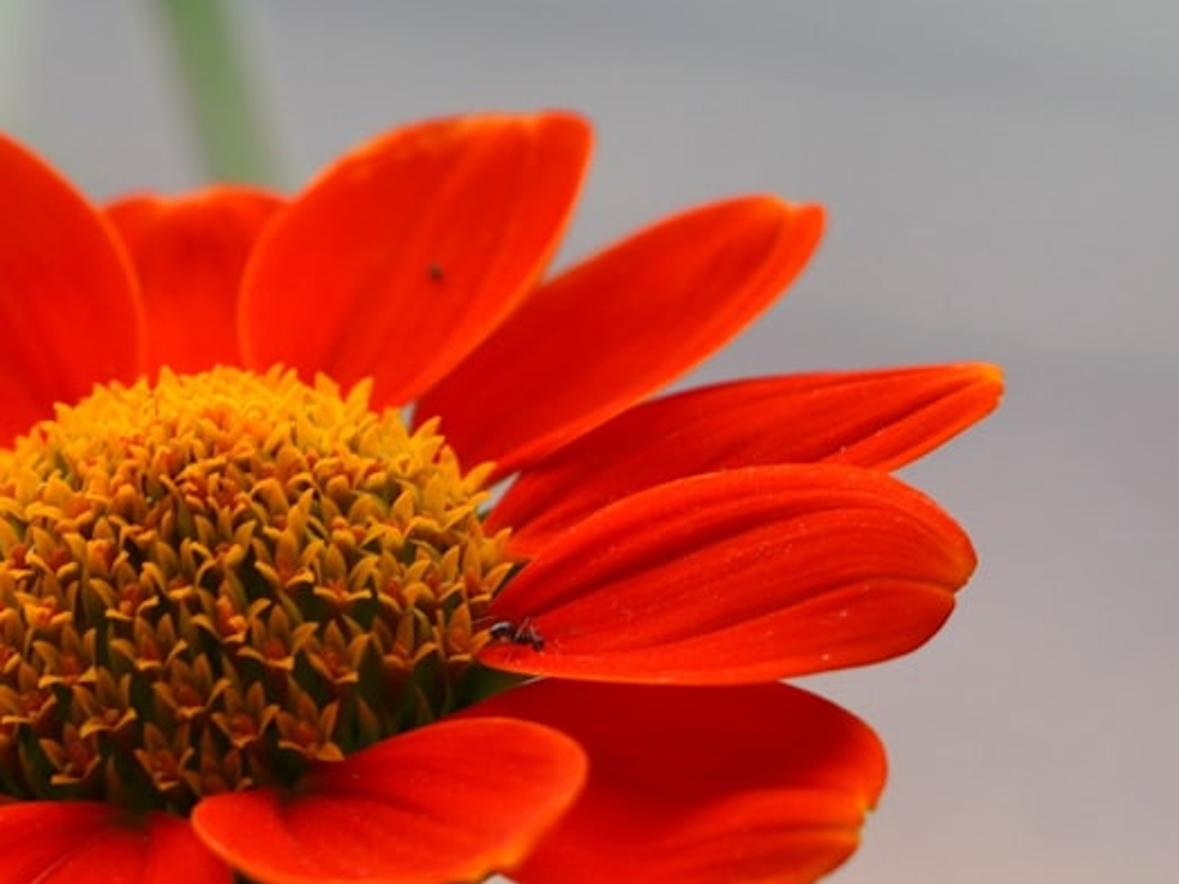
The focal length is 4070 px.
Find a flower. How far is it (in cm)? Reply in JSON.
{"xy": [196, 585], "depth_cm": 17.6}
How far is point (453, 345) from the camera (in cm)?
19.0
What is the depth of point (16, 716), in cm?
17.2
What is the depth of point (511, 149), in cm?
19.3
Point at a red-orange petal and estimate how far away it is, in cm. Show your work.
Position in the image: (750, 437)
Opposite edges: (493, 509), (997, 383)
Size in pixels = √((997 − 493)² + (509 − 383)²) = 520 px
Real size ≈ 2.3 cm
Depth = focal length × real size ÷ size in pixels = 4070 × 2.3 ÷ 520 = 18.0 cm
